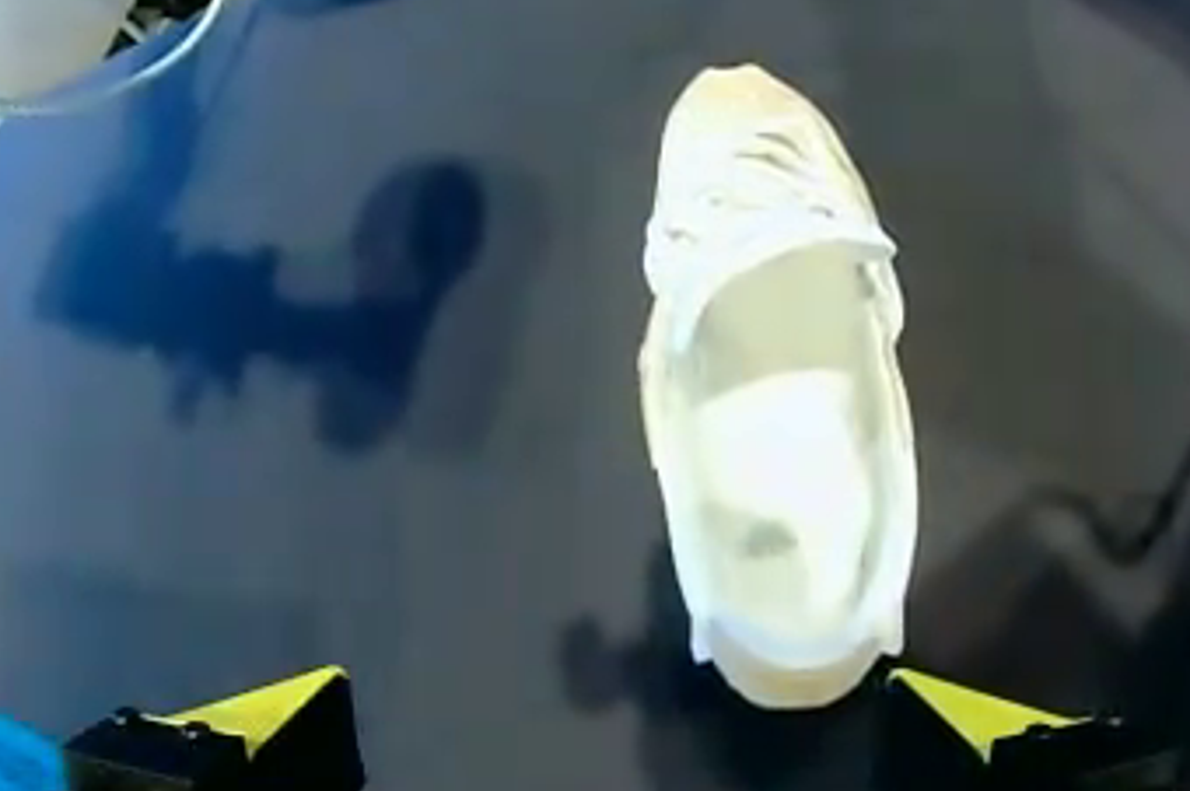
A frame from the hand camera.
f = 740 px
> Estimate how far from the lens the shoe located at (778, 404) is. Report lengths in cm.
It's about 29.7 centimeters away.
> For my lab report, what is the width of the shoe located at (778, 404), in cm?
8.8 centimeters
